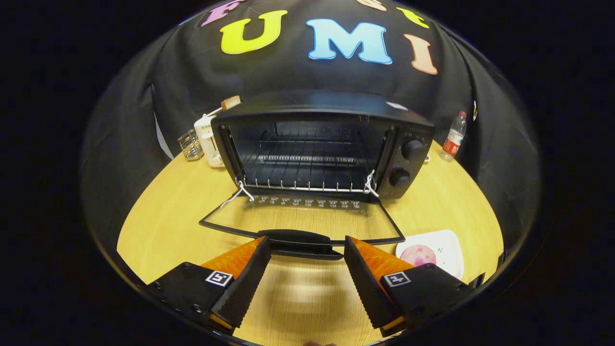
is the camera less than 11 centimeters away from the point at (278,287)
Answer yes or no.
No
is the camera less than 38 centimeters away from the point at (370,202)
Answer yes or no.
Yes
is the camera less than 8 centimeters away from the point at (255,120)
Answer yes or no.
No
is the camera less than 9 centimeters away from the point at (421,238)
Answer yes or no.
No
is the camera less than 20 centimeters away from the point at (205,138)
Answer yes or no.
No
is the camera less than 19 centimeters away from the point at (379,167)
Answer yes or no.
No
